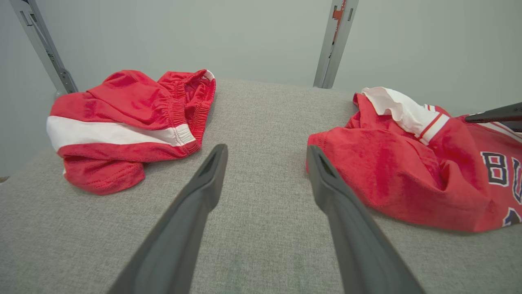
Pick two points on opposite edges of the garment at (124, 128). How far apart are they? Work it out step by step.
Real span ≈ 21.0 cm
Edges: (61, 156), (215, 89)
Span in pixels = sqrt((215 - 61)^2 + (156 - 89)^2) = 168 px
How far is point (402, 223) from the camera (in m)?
0.181
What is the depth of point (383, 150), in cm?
18.0
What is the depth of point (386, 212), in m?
0.178
